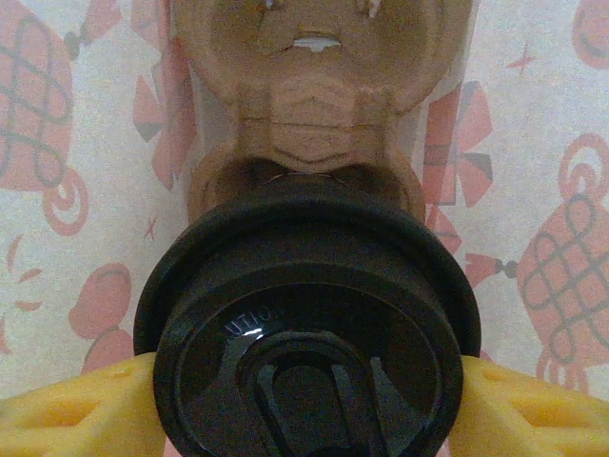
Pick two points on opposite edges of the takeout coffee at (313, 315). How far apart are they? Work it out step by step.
True size: about 8.2 cm
Endpoints: (136, 315), (478, 315)
Apparent size = 478 - 136 = 342 px
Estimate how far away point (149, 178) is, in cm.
13.3
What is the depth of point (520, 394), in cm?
7.1
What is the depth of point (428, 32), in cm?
13.2
